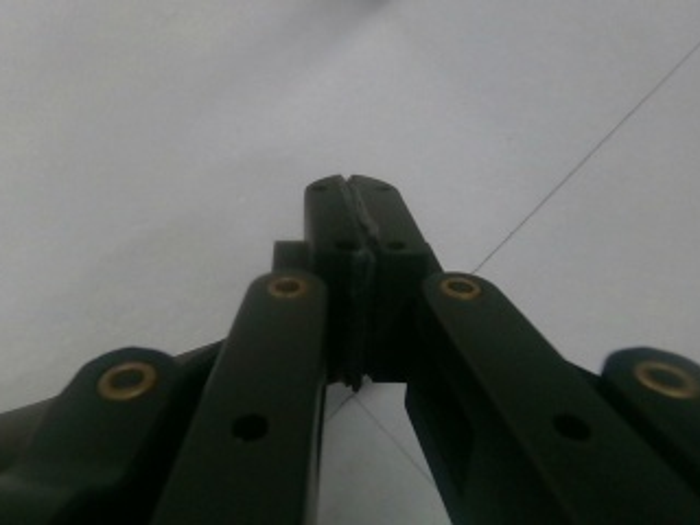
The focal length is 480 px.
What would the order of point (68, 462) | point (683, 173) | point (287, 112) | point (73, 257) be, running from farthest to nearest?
point (683, 173)
point (287, 112)
point (73, 257)
point (68, 462)

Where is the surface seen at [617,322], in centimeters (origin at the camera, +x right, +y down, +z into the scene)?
(8.0, 1.8, 14.9)

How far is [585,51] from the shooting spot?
0.167 metres

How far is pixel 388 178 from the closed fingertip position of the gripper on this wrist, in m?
0.043

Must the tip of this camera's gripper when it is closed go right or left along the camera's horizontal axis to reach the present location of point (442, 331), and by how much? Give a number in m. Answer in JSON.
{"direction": "right", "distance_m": 0.017}

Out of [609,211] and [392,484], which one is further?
[609,211]

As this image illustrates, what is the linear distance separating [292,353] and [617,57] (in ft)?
0.546

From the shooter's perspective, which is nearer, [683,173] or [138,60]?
[138,60]

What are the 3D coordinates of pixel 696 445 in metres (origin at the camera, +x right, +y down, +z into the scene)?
(0.039, 0.021, 0.056)

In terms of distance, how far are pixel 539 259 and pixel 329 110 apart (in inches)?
3.06

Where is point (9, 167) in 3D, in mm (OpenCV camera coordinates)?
(-92, -26, 121)

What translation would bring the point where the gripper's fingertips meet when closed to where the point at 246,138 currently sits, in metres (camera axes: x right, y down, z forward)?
(-0.027, -0.031, 0.029)

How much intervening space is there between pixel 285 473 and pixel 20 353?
10.1 cm

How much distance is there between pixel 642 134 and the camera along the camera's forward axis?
164mm

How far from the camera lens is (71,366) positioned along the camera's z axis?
115mm

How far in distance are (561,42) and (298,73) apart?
91mm

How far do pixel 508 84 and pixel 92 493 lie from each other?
0.159 m

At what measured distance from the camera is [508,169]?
152mm

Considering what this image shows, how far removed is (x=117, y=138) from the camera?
0.129 metres

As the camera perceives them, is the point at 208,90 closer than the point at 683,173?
Yes

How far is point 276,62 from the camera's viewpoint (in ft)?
0.469

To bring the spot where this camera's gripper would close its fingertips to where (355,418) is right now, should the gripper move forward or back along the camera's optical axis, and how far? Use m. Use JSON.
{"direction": "forward", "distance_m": 0.020}

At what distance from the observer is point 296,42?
146 millimetres

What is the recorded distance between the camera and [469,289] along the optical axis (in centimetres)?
8.3

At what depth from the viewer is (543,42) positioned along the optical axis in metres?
0.164

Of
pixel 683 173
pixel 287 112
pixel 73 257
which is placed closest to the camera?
pixel 73 257

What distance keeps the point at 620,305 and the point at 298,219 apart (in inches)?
3.98
